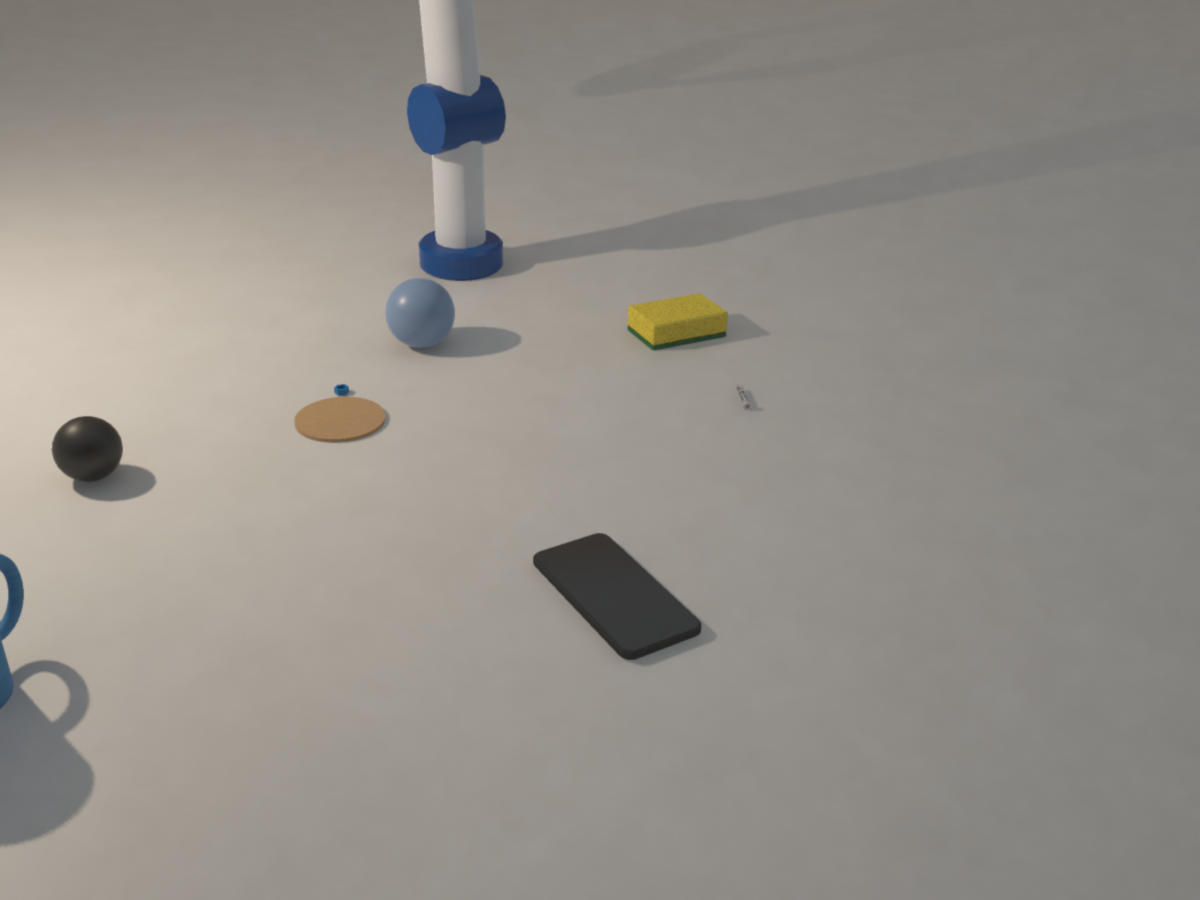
Which of the coaster @ [339, 419] or the spot at [465, 70] is the shorter distance from the camera?
Answer: The coaster @ [339, 419]
Find the distance between the coaster @ [339, 419] and the spot at [1021, 48]. Roughly is fine.
Answer: About 2.3 meters
In this picture, how far from the camera is the ball @ [87, 448]? Roughly is fine.
Answer: About 1.0 meters
